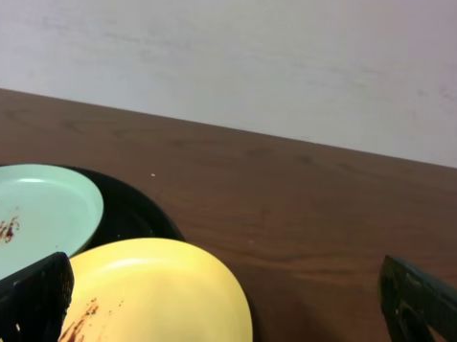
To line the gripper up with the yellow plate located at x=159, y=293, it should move 52 mm left and 130 mm down.
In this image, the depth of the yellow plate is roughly 256 mm.
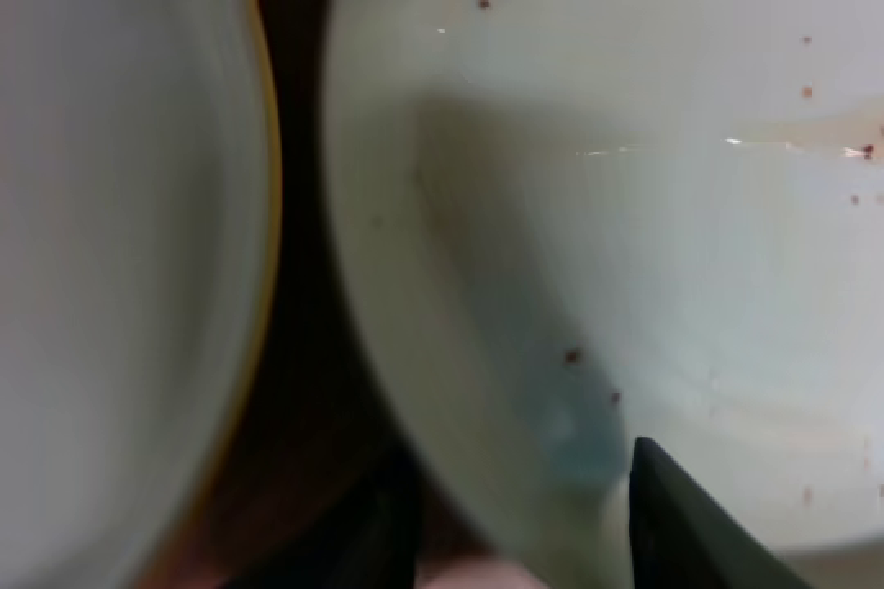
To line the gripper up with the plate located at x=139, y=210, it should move 62 mm left and 47 mm up.
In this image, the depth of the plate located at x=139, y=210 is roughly 87 mm.
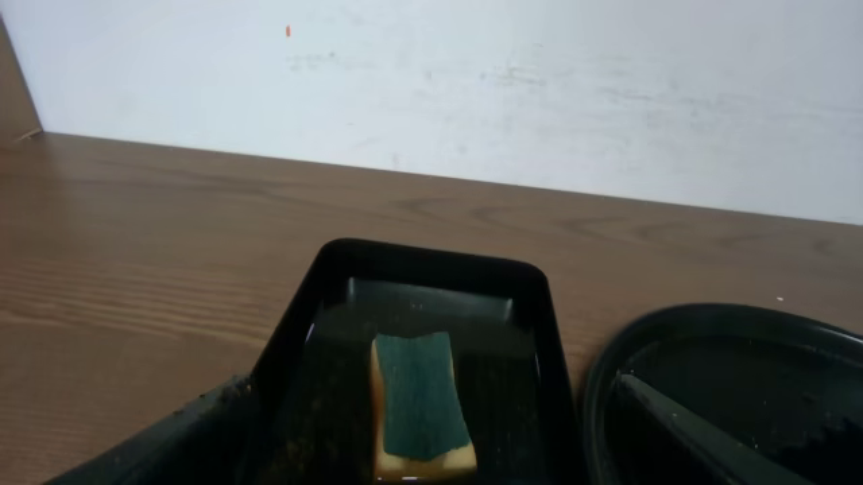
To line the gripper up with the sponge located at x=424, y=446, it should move 5 mm left and 125 mm down.
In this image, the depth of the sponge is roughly 230 mm.
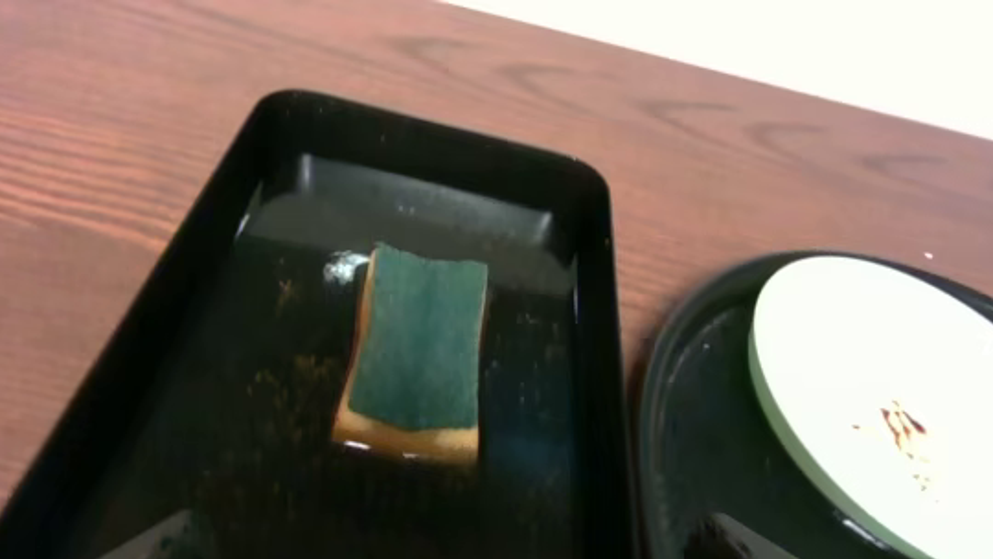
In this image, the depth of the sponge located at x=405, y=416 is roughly 217 mm.
